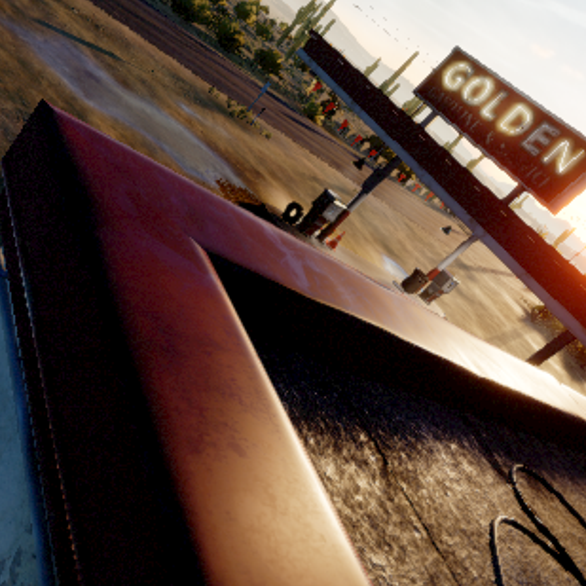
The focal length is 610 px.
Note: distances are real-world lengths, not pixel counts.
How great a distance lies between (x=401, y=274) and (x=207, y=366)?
27124 mm

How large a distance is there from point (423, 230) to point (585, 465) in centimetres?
3865

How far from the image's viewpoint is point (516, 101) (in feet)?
51.4

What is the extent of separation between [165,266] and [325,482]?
57 centimetres

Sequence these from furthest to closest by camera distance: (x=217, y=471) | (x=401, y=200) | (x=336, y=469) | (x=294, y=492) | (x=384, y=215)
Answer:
(x=401, y=200)
(x=384, y=215)
(x=336, y=469)
(x=294, y=492)
(x=217, y=471)

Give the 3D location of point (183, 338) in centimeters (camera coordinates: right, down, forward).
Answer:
(-18, 7, 95)

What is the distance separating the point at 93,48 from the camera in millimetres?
18333

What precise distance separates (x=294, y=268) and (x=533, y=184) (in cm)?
1439

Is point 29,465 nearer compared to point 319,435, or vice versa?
point 29,465

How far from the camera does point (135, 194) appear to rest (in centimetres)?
123

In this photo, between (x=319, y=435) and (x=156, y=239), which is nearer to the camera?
(x=156, y=239)

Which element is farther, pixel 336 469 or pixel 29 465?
pixel 336 469

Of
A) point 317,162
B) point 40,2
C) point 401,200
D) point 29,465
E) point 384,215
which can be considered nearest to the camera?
point 29,465

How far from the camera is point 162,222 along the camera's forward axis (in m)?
1.22

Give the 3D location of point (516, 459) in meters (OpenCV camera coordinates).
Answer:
(0.83, 0.63, 2.49)

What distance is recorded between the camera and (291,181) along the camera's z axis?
24.7 metres

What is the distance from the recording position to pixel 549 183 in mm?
14615

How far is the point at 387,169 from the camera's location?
64.1 feet

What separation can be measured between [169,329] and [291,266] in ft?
2.42

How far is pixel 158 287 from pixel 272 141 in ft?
89.3

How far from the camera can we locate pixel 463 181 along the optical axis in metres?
13.6

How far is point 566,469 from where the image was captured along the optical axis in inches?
117

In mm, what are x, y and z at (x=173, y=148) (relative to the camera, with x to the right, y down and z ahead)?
(-3466, -4133, 16989)
